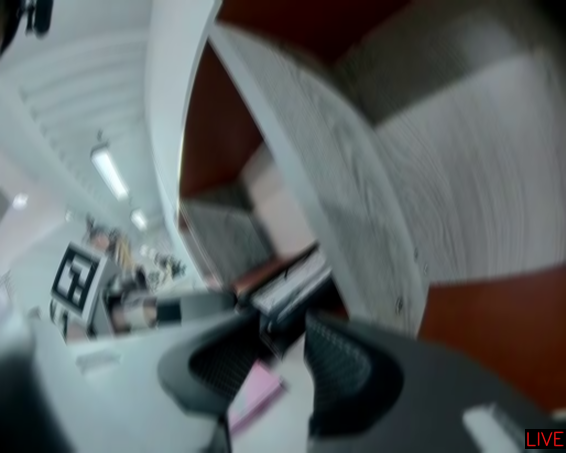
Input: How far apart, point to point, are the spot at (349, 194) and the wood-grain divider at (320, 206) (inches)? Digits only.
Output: 0.9
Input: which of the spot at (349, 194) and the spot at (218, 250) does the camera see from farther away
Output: spot at (218, 250)
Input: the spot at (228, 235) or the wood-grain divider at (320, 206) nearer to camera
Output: wood-grain divider at (320, 206)
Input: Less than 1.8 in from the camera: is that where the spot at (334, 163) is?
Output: No
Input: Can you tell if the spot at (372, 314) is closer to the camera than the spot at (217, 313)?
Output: Yes
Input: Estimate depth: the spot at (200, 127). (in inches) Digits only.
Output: 6.1
